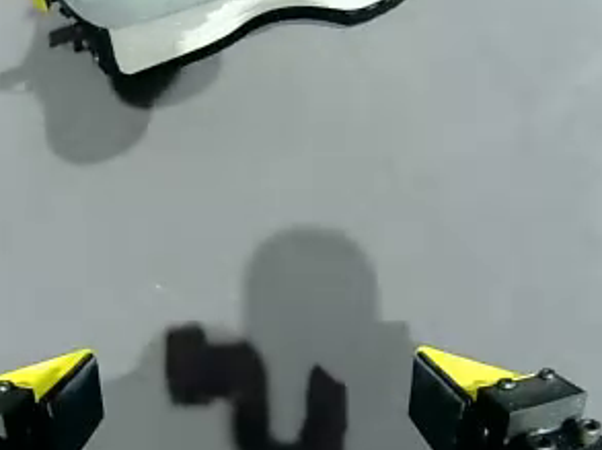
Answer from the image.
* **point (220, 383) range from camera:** 21.5 centimeters
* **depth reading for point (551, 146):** 27.6 centimeters
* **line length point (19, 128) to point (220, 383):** 20.2 centimeters
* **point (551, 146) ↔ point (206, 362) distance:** 27.1 centimeters
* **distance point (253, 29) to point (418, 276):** 19.0 centimeters
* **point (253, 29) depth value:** 27.1 centimeters
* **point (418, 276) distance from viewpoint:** 24.1 centimeters
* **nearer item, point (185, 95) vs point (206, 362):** point (206, 362)
